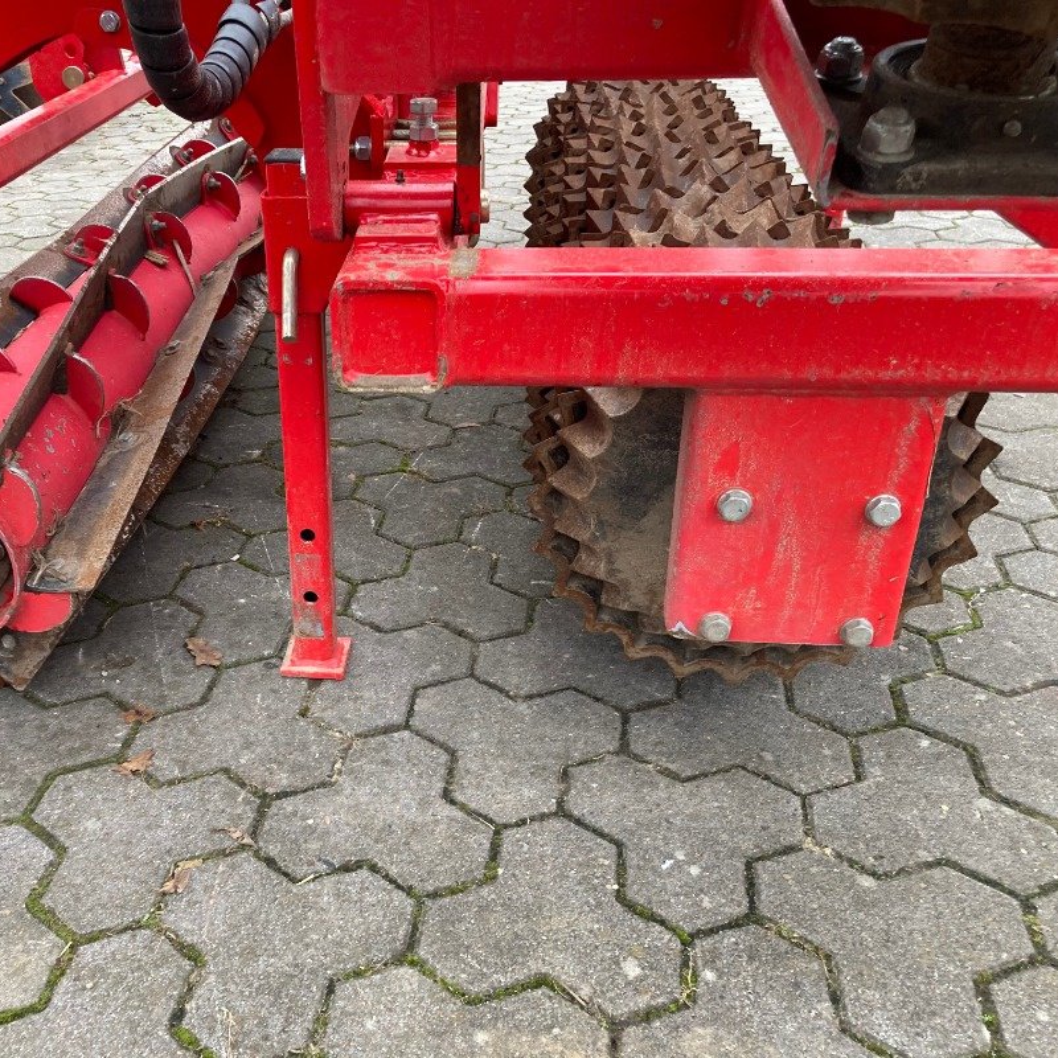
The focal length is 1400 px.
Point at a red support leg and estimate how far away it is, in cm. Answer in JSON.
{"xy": [308, 507], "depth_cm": 141.1}
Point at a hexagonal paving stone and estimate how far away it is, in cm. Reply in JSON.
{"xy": [553, 925], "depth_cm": 123.1}
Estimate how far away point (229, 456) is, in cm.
196.5
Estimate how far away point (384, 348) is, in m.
1.04
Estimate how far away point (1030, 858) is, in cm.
127.1
